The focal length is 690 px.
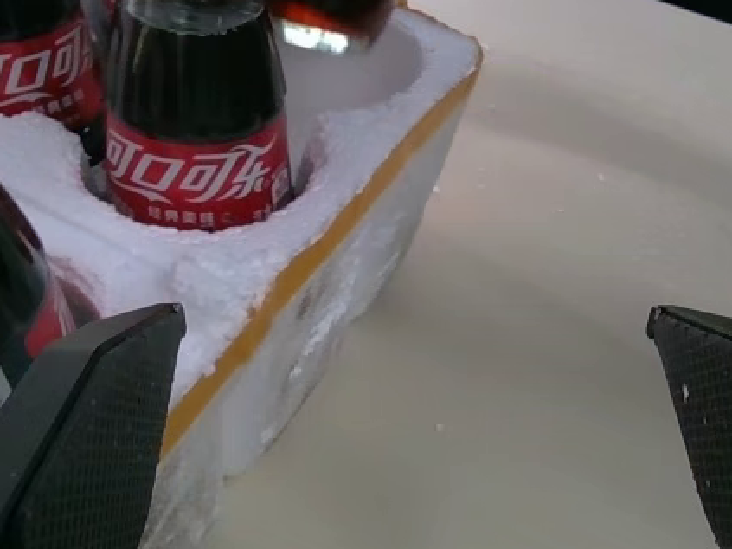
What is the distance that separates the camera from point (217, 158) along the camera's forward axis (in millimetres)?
174

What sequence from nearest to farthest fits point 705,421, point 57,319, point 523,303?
point 705,421, point 57,319, point 523,303

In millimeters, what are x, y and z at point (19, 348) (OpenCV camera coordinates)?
(-68, 15, 132)

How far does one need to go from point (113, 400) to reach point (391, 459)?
184 mm

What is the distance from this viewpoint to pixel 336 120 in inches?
8.78

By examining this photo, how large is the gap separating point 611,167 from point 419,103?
0.205m

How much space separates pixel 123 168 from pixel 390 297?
0.149 m

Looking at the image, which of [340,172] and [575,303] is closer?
[340,172]

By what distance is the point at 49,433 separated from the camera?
6.3 cm

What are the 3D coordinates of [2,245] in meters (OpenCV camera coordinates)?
(-0.068, -0.006, 0.126)

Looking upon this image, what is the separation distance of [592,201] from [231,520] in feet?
0.840

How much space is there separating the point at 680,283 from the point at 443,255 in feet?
0.392

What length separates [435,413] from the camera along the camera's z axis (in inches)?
10.38

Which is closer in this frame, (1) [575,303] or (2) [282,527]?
(2) [282,527]

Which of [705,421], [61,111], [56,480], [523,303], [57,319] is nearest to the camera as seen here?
[56,480]

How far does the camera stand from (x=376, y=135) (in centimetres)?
22.2

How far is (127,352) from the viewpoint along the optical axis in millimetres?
81

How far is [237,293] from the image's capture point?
0.168 metres

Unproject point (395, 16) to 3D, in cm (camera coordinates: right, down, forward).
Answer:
(1.1, -10.0, 26.4)

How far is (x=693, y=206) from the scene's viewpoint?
0.384 metres

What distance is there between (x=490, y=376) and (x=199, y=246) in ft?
0.484

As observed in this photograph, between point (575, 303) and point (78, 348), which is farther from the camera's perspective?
point (575, 303)

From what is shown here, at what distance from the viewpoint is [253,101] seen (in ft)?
0.572
